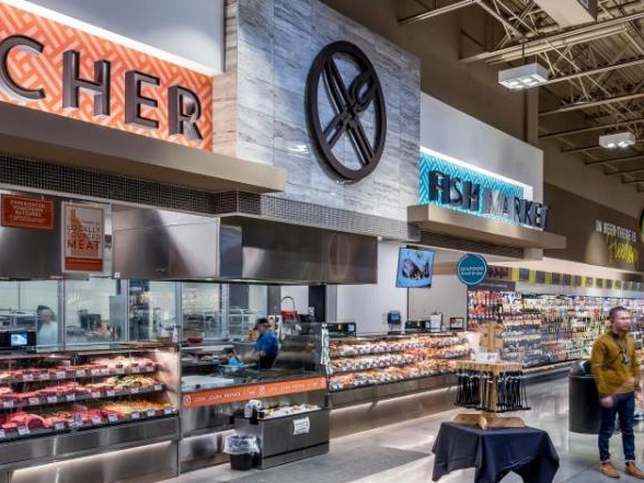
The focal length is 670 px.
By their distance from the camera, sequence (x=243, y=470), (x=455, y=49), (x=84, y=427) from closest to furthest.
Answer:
(x=84, y=427) → (x=243, y=470) → (x=455, y=49)

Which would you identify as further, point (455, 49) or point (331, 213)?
point (455, 49)

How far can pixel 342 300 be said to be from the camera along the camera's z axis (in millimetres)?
10993

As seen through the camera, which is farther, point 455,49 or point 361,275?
point 455,49

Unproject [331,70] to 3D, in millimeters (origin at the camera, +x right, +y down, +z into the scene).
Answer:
(76, -2232, 9255)

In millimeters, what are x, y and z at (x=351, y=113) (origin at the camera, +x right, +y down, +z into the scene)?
(349, -1719, 9516)

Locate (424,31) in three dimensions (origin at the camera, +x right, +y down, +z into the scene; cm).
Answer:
(171, -362, 1249)

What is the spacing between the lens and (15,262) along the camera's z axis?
20.7 ft

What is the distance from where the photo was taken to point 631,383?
7.39 meters

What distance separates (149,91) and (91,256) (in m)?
1.90

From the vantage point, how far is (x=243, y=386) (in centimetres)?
734

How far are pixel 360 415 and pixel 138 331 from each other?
4.36 m

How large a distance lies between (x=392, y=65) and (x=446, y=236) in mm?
3321

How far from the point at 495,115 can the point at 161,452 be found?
10.9 meters

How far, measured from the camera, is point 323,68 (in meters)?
9.06

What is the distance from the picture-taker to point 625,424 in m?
7.49

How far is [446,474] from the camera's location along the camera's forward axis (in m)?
6.36

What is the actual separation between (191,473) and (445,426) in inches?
105

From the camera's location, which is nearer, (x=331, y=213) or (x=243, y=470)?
(x=243, y=470)

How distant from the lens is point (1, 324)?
9300 mm

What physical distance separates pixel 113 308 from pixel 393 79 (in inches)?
234

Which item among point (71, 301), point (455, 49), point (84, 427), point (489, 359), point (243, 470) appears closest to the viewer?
point (84, 427)

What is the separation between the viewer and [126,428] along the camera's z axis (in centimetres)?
603
